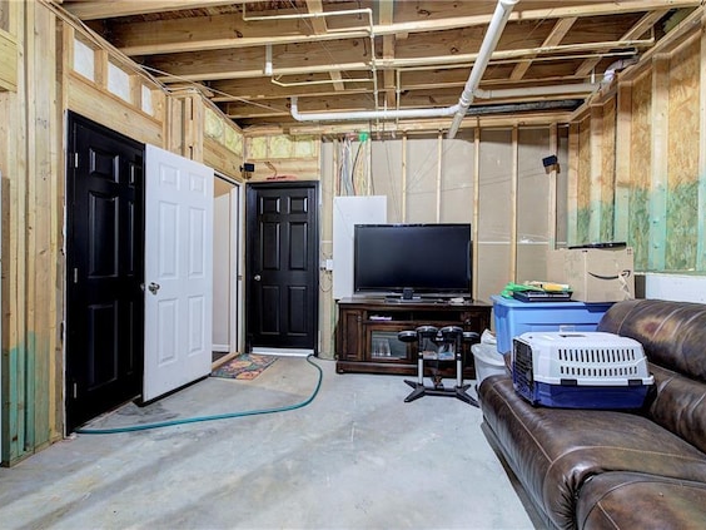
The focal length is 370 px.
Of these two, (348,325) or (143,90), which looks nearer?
(143,90)

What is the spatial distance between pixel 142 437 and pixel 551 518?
91.2 inches

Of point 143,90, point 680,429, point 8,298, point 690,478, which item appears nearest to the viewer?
point 690,478

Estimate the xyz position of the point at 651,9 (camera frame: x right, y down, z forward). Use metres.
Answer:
(1.88, -1.61, 2.41)

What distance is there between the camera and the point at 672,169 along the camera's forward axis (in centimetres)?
272

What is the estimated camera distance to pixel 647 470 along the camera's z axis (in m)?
1.28

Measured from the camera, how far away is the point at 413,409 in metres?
2.95

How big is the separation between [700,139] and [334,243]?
3.16 meters

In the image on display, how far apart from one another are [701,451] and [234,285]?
4.08 metres

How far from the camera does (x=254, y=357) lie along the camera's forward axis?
4.39 metres

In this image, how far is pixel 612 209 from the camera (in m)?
3.44

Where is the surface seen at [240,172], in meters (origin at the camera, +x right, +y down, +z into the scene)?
(-1.37, -1.13, 4.51)

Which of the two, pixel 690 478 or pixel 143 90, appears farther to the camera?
pixel 143 90

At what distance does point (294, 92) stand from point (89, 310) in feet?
8.77

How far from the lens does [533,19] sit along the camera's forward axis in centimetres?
252

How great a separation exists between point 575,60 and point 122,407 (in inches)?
185

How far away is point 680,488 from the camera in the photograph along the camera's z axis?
1.16 metres

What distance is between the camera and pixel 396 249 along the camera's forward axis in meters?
4.00

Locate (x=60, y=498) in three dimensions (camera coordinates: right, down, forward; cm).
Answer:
(-140, 112, 175)

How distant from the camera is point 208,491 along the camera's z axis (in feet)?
6.02

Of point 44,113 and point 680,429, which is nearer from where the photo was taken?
point 680,429

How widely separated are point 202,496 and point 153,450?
63 centimetres

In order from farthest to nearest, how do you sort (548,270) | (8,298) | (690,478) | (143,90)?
(548,270) → (143,90) → (8,298) → (690,478)
